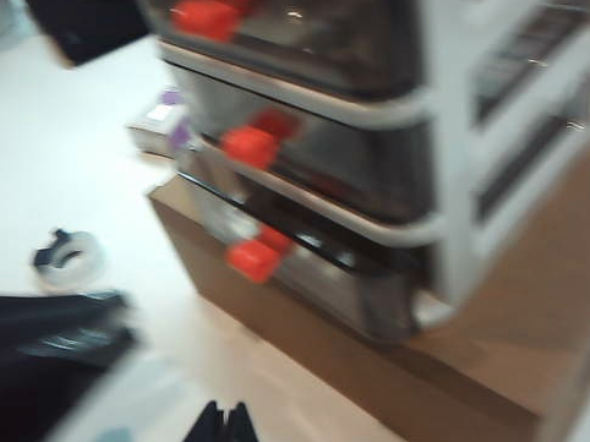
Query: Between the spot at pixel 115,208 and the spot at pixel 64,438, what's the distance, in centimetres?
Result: Best guess: 20.4 centimetres.
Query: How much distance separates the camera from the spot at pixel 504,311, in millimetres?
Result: Roughly 228 millimetres.
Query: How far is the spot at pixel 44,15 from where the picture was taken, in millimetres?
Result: That's 806 millimetres.
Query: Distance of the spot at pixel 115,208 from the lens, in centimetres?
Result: Close to 47.8 centimetres.
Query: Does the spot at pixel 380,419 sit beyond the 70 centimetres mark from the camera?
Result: no
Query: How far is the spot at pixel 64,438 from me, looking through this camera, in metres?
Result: I'd say 0.330 metres.
